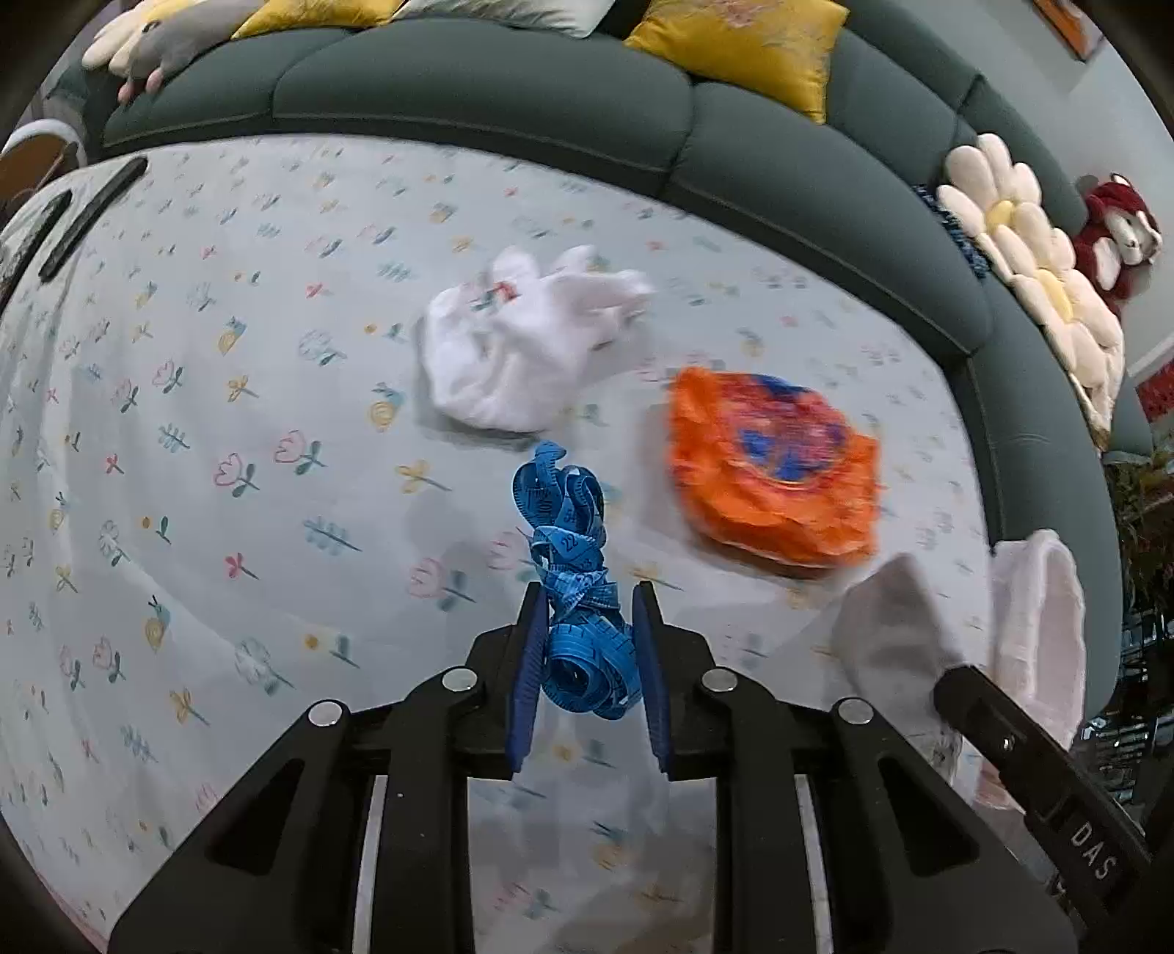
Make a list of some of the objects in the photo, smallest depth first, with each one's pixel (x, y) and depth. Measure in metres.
- white cloth: [889, 640]; 0.136 m
- white cloth: [509, 348]; 0.161 m
- orange plastic package: [763, 465]; 0.196 m

